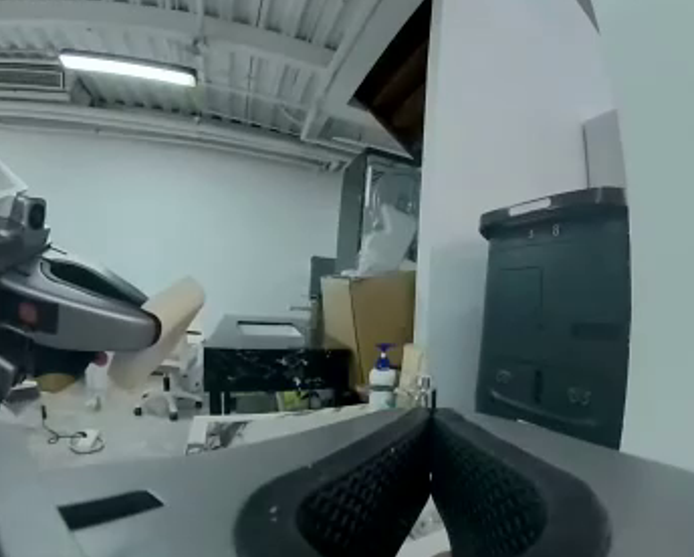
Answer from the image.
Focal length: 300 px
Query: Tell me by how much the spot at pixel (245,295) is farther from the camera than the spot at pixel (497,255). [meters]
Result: 2.84
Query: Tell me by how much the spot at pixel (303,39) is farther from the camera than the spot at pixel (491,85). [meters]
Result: 0.97
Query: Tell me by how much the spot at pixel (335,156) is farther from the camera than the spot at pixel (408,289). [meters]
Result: 2.42
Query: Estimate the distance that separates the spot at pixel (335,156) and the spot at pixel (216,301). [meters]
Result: 2.19
